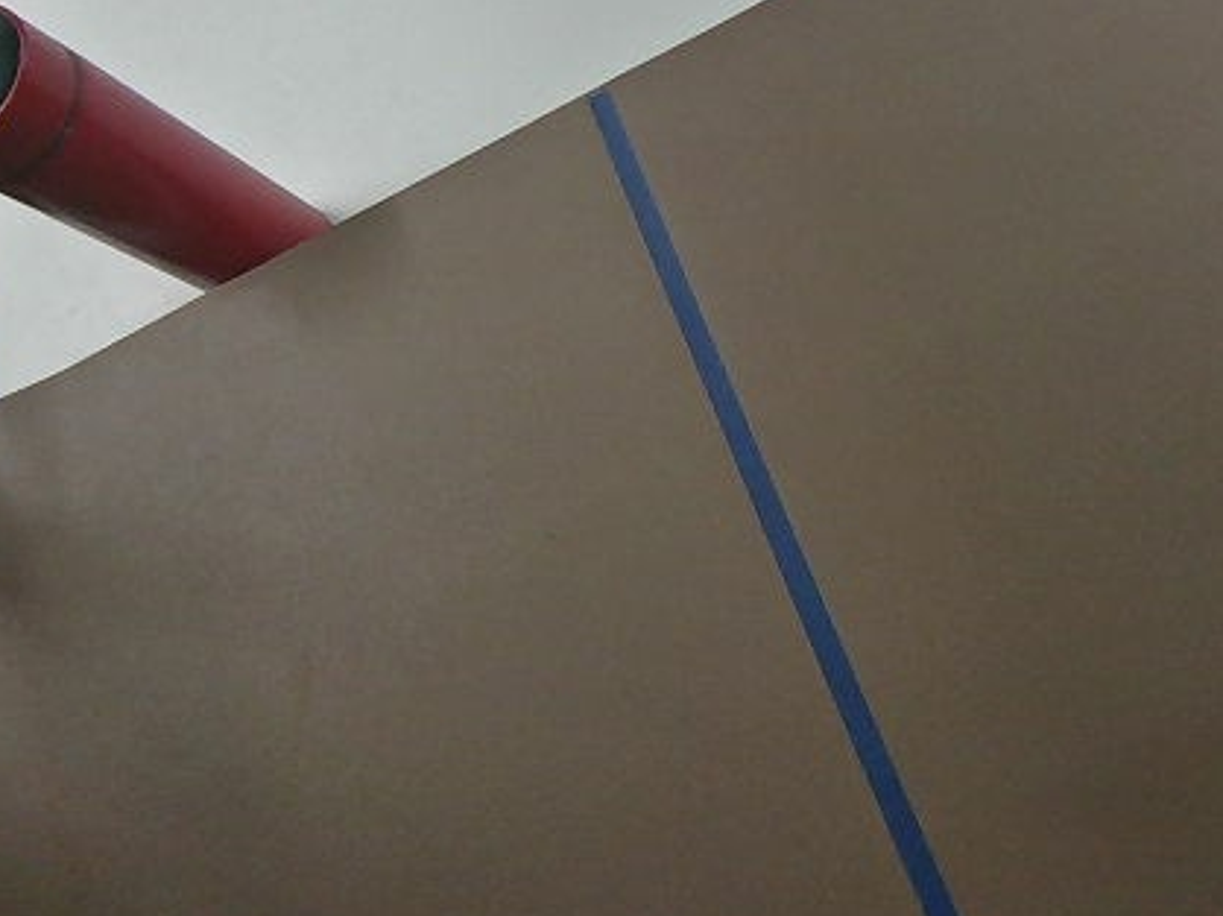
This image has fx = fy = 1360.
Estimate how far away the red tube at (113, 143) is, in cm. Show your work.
Physical size ≈ 6.0 cm
Opposite edges: (63, 220), (143, 98)
Size in pixels = √((143 - 63)² + (220 - 98)²) = 146 px
Depth = focal length · physical size / size in pixels = 1360 · 6.0 / 146 = 55.9 cm
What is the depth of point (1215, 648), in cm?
44.2
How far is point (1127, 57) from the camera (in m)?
0.517
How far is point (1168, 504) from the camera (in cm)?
46.1
